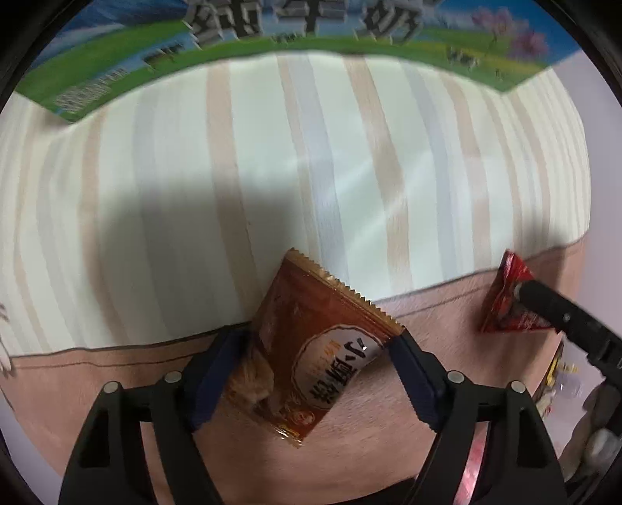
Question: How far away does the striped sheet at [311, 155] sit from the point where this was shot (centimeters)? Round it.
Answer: 12

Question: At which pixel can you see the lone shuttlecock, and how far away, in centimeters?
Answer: lone shuttlecock not found

